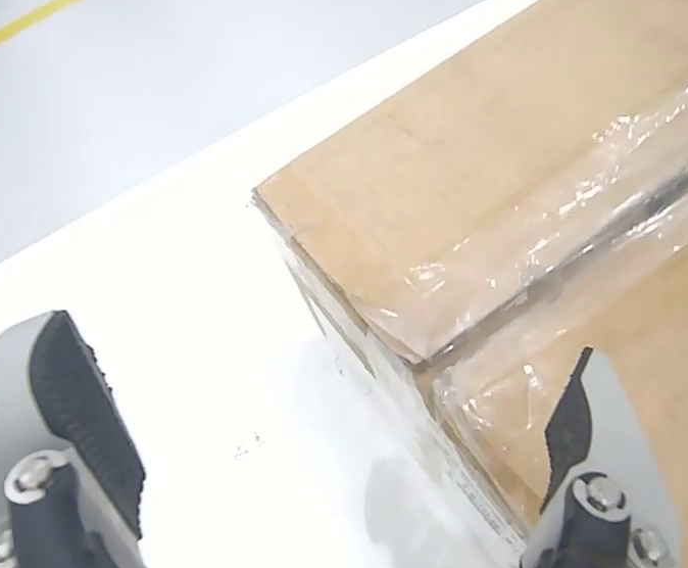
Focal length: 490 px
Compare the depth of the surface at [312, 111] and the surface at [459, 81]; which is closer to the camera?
surface at [459, 81]

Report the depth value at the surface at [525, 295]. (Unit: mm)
189

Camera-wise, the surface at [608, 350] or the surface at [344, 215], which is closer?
surface at [608, 350]

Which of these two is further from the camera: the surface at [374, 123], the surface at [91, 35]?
surface at [91, 35]

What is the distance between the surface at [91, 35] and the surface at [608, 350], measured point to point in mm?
1984

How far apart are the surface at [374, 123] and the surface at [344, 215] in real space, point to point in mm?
53

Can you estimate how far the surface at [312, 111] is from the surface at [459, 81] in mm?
254

